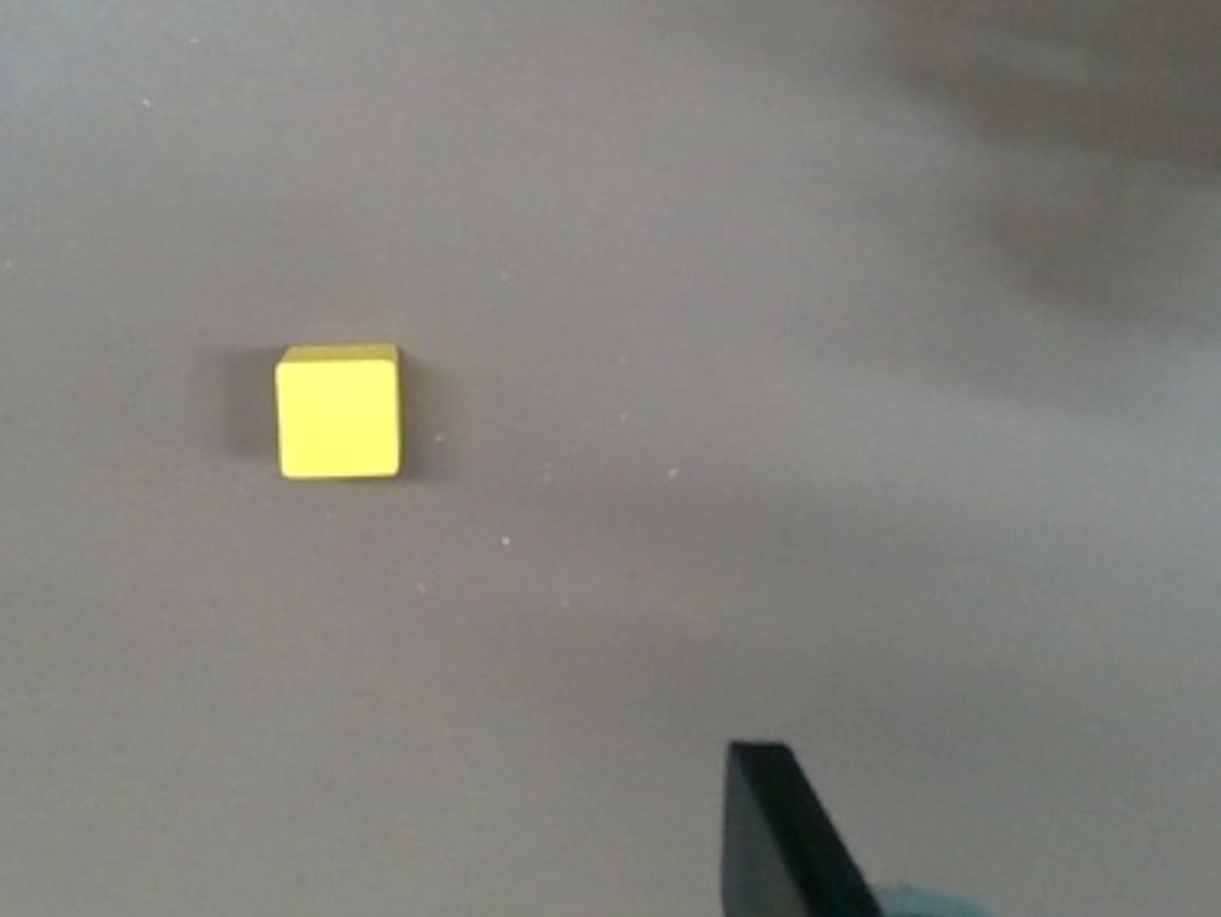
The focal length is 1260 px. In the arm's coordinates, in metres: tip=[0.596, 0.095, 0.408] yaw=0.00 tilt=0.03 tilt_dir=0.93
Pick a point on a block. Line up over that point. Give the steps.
Block: at (338, 390)
Where the gripper would land: (405, 362)
Error right in the image ≈ -0.027 m
Error up in the image ≈ -0.005 m
Image right, in the arm's axes = (cos(yaw), sin(yaw)) = (cos(0.00), sin(0.00)) = (1.000, 0.000)
Image up, in the arm's axes = (-sin(yaw), cos(yaw)) = (0.000, 1.000)
Move = error right * image right + error up * image up = -0.027 * (1.000, 0.000) + (-0.005) * (0.000, 1.000) = (-0.027, -0.005) m
Target = tip + move = (0.596, 0.095) + (-0.027, -0.005) = (0.569, 0.090) m
Length of the move = sqrt((-0.027)^2 + (-0.005)^2) = 0.027 m
Lined up before the move (within 0.02 m)? 0.027 >= 0.02, so no
